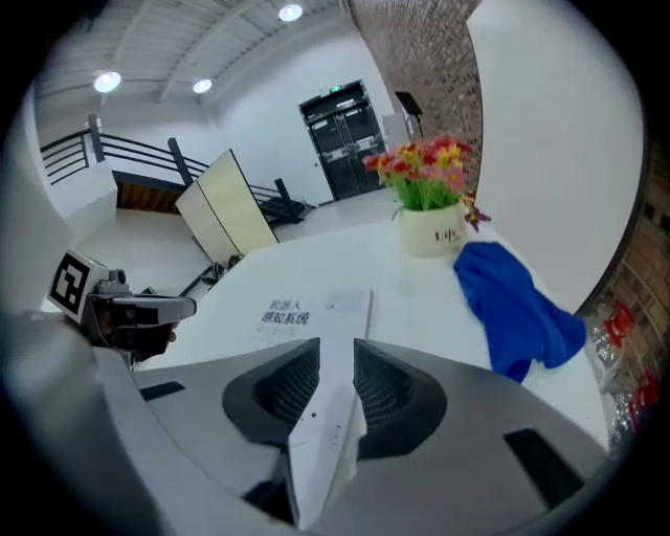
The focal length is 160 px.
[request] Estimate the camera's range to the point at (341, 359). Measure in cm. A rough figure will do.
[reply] It's 16 cm away.
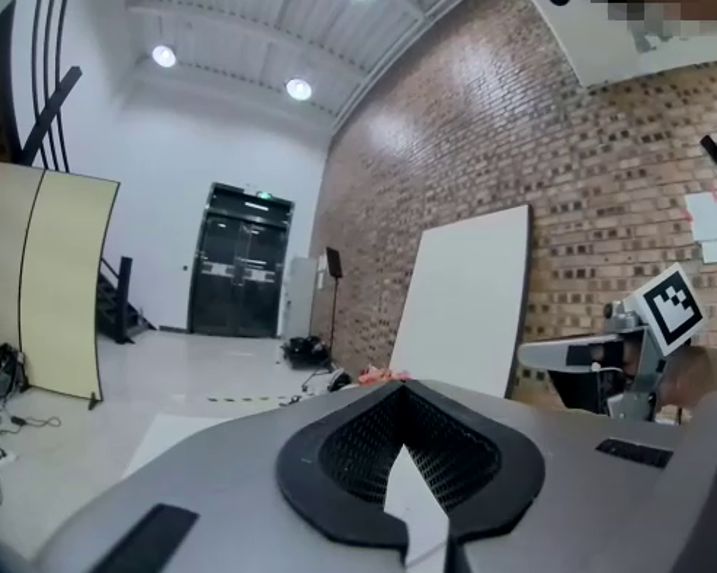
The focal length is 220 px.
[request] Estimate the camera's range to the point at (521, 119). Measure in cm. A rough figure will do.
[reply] It's 100 cm away.
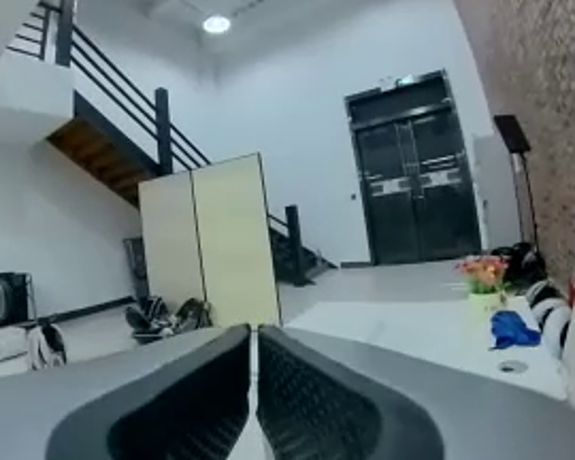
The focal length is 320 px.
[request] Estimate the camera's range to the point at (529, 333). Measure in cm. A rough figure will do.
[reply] It's 71 cm away.
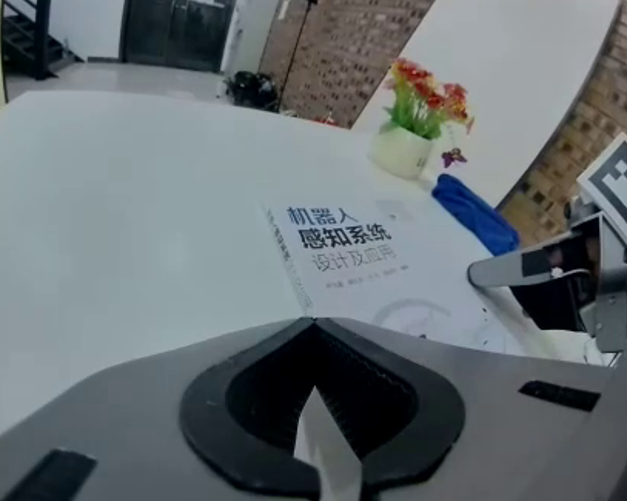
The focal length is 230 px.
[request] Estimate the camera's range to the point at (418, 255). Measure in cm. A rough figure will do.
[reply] It's 23 cm away.
